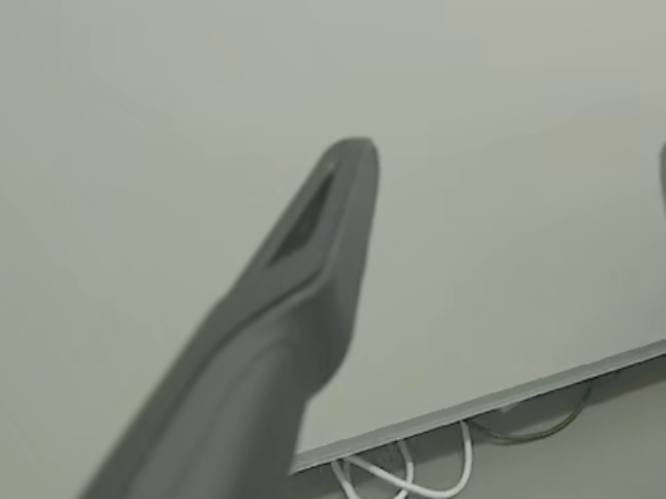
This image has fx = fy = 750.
1. Guess how far the point at column 146, row 60 is from the lens. (Unit: centimetres)
54.8 cm or so.
2. farther from camera: the point at column 216, row 438 or the point at column 516, row 69?
The point at column 516, row 69 is the farther one.
3. Range to the point at column 111, row 331, in centimetres?
Looks like 64.7 cm.
4. What distance separates the point at column 389, row 9 from the camera, in centimetres?
That's 55.6 cm.
5. Determine whether the point at column 319, row 427 or the point at column 264, row 68 is closer to the camera.
The point at column 264, row 68, it seems.
6. Estimate the true distance between the point at column 319, row 427 and the point at column 216, row 438. (Unit: centimetres)
The distance is about 67.3 cm.
